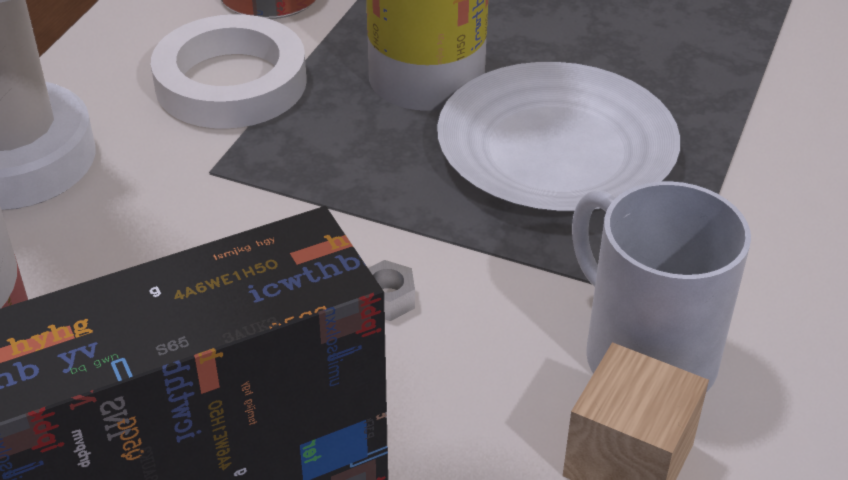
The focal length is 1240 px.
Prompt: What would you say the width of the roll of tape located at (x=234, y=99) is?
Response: 11 cm

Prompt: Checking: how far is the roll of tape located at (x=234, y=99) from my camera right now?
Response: 88 cm

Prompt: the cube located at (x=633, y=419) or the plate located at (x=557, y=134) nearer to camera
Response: the cube

